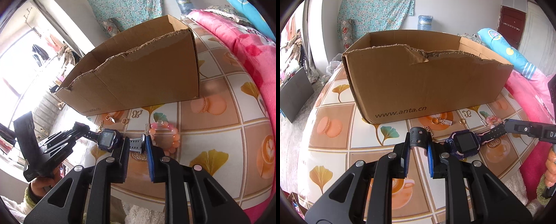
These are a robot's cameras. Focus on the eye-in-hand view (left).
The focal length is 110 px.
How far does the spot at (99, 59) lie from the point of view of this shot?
Looks like 348 mm.
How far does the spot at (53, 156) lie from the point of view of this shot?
Looks like 117 mm.
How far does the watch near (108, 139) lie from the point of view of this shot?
Looks like 181 mm.
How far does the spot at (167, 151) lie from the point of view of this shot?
Looks like 136 mm.
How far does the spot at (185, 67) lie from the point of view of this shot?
Looks like 111 mm.
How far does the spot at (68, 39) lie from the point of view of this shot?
Looks like 1192 mm.
